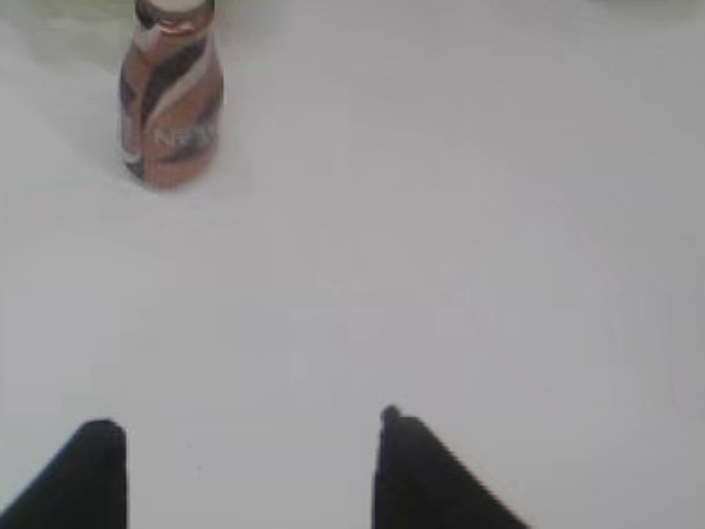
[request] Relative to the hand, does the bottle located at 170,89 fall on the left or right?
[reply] left
